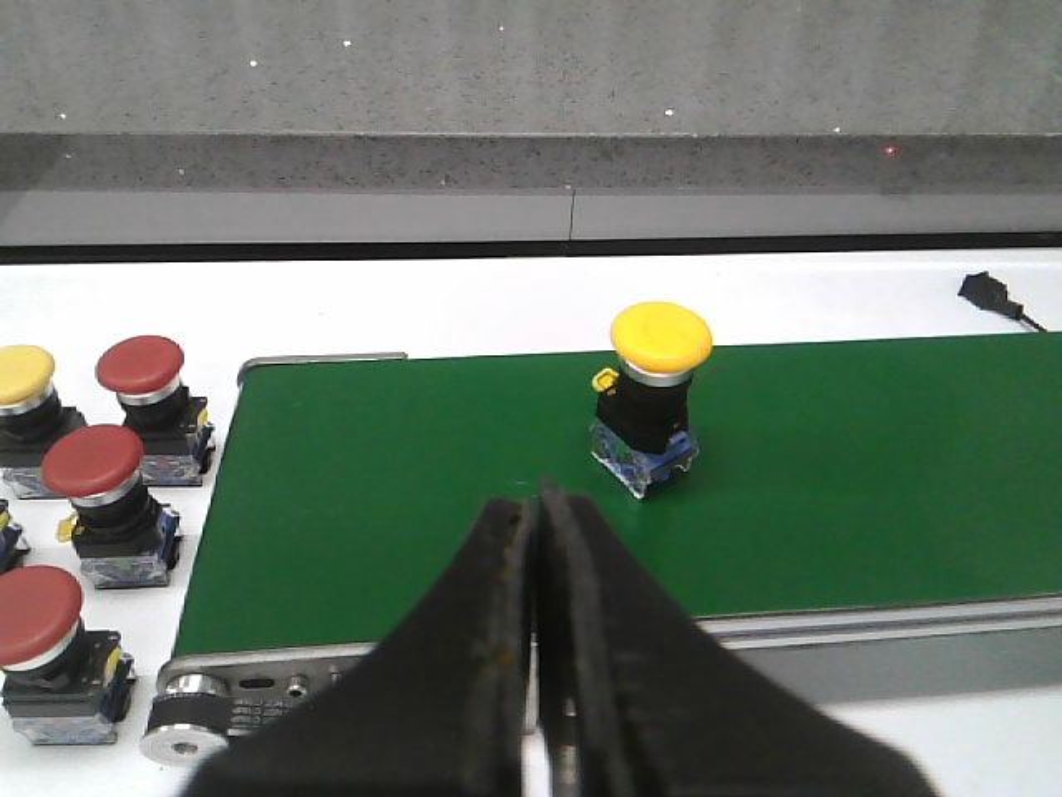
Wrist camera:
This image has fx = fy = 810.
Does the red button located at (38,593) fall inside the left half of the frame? Yes
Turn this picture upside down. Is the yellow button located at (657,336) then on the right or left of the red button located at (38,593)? Left
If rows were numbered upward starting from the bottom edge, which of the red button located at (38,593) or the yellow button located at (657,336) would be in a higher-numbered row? The yellow button
